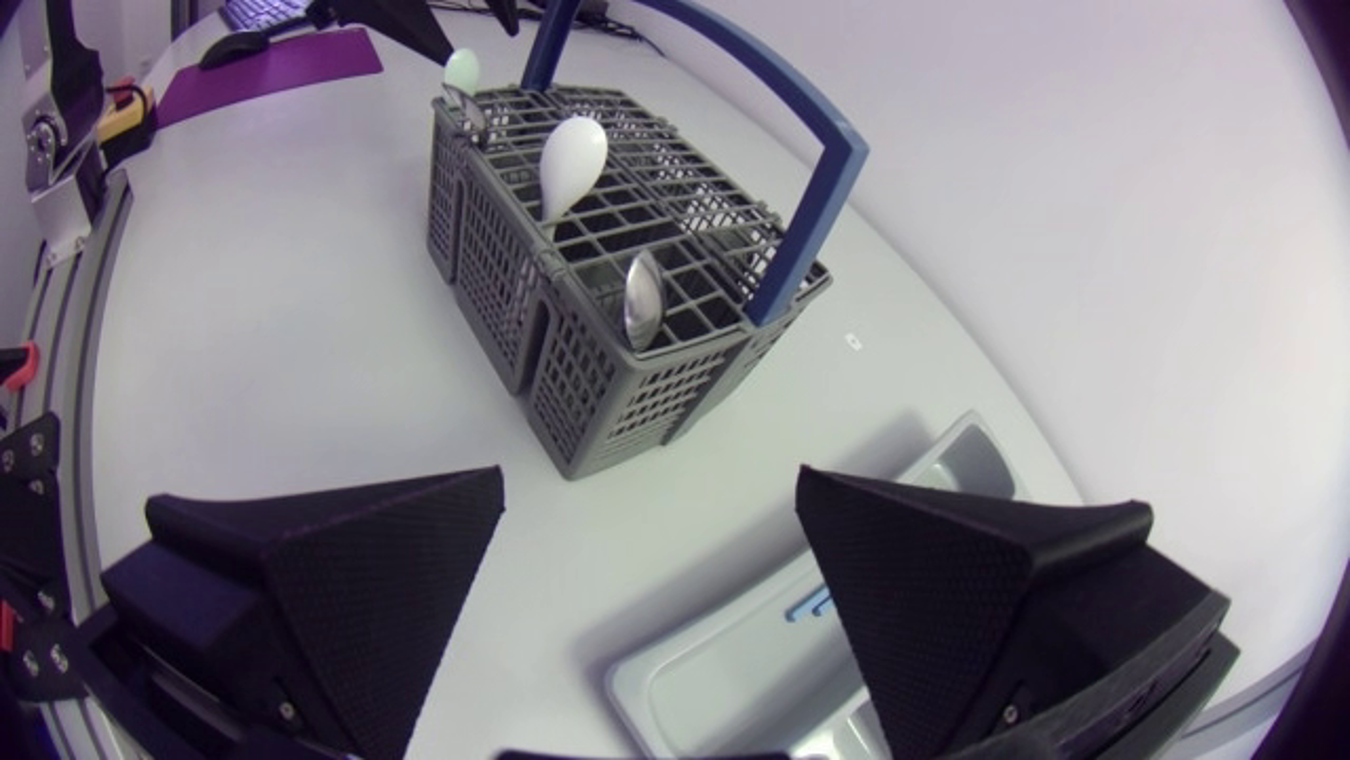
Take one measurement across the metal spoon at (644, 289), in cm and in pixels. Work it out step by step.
True span ≈ 3.4 cm
Opposite edges: (644, 250), (644, 349)
Span in the image = 349 - 250 = 99 px
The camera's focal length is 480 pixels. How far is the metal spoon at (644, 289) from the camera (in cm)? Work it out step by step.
Distance = focal length × true span / span in the image = 480 × 3.4 / 99 = 16.5 cm
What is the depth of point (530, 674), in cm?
18.5
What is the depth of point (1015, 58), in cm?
39.1
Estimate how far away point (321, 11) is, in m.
0.180
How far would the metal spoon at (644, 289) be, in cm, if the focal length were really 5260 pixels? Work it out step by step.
Distance = focal length × true span / span in the image = 5260 × 3.4 / 99 = 180.6 cm
